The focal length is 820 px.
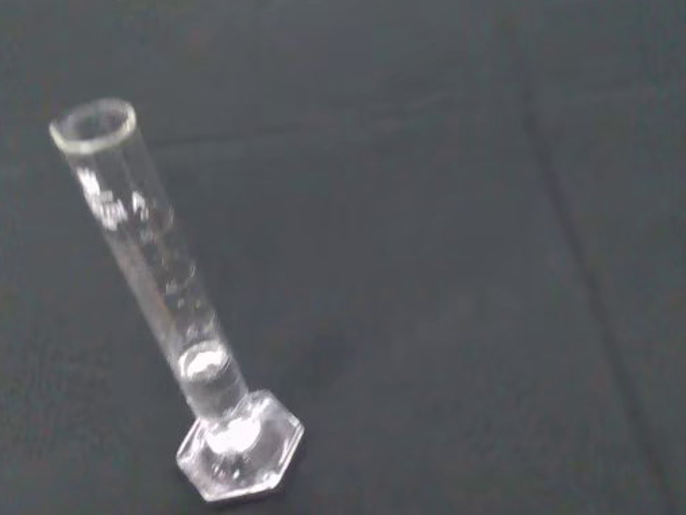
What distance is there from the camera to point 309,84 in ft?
2.139

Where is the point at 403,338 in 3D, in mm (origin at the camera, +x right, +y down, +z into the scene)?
(33, 44, 447)

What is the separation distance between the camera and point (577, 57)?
2.042 feet

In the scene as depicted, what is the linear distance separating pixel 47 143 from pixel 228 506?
36.7 cm

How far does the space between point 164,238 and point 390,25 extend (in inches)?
17.71

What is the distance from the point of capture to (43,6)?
2.711 feet

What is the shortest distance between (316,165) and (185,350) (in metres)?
0.252

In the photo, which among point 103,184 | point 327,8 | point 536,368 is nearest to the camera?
point 103,184

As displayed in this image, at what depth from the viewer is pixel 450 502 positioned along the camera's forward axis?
372 millimetres

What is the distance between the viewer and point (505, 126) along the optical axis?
1.878 ft

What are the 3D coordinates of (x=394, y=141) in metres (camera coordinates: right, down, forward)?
(0.037, -0.082, 0.580)

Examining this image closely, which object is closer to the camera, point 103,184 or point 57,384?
point 103,184

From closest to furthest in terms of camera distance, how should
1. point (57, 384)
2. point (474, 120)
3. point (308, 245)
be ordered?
point (57, 384), point (308, 245), point (474, 120)

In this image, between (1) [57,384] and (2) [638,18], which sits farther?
(2) [638,18]

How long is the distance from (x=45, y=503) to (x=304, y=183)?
0.257 m

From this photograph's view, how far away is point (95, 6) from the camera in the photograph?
2.657 feet

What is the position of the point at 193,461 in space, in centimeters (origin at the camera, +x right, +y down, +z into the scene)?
(-7.3, 10.0, 40.7)

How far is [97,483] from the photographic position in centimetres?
41.1

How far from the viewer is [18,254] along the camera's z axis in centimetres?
55.2

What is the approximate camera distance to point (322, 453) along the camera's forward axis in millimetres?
402

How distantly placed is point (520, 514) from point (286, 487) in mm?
109

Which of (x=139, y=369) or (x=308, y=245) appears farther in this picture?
(x=308, y=245)

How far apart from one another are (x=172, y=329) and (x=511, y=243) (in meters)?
0.229
